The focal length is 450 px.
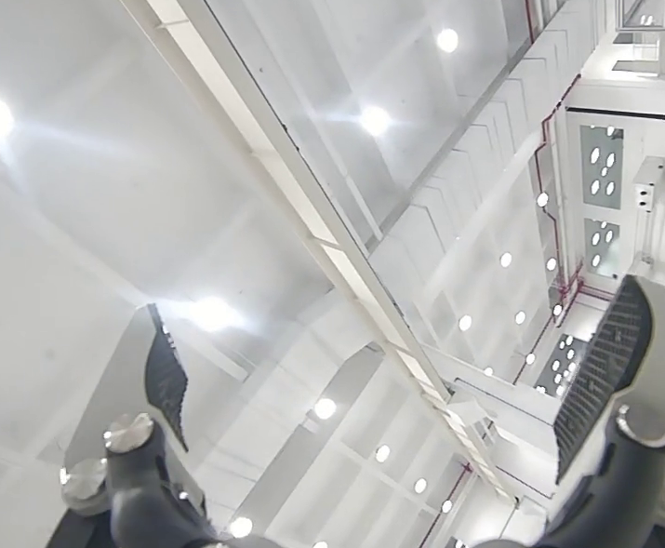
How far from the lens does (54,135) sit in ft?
9.841

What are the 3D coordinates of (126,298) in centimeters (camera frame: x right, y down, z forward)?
(-162.5, 18.3, 358.2)

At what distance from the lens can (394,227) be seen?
16.043 ft

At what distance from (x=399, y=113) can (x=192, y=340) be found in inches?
126.75

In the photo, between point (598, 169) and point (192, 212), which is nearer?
point (192, 212)

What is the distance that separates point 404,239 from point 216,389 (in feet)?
8.193

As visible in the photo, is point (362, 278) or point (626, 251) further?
point (626, 251)

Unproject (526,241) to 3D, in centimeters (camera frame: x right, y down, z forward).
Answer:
(323.5, -55.9, 714.4)

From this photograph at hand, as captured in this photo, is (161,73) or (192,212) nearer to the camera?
(161,73)

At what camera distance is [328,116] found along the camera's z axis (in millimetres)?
4310

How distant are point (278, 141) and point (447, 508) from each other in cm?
692.0

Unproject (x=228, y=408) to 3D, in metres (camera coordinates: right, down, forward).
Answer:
(-0.985, 1.289, 4.298)

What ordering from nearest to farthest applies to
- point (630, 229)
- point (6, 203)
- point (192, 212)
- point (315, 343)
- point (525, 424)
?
point (6, 203) < point (192, 212) < point (315, 343) < point (525, 424) < point (630, 229)

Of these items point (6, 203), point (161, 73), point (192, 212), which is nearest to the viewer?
point (6, 203)

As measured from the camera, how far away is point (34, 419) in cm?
336.8

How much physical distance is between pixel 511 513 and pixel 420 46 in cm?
710.4

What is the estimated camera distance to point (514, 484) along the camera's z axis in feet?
22.375

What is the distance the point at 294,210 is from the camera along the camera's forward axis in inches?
153.30

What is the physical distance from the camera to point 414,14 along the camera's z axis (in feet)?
15.192

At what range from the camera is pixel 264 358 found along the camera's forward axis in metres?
4.507

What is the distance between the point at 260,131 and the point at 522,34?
15.538 ft

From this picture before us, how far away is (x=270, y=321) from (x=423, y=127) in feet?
9.387

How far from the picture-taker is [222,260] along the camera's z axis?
4008mm
